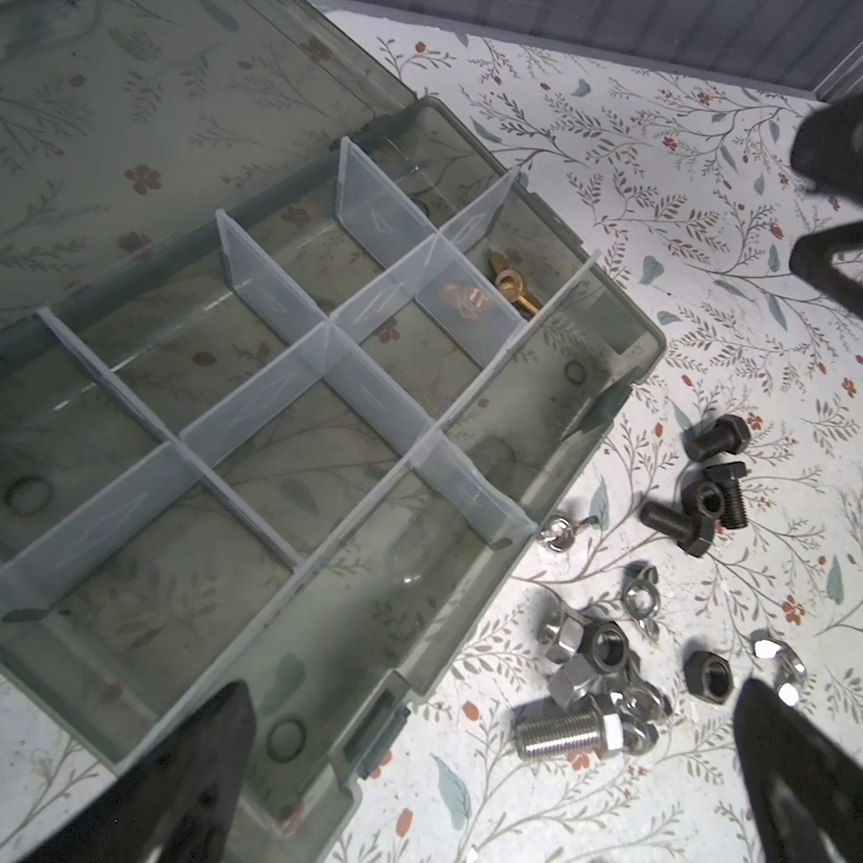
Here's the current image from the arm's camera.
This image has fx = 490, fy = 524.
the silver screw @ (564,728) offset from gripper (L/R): 34 millimetres to the right.
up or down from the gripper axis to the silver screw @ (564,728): Down.
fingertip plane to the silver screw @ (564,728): 83 millimetres.
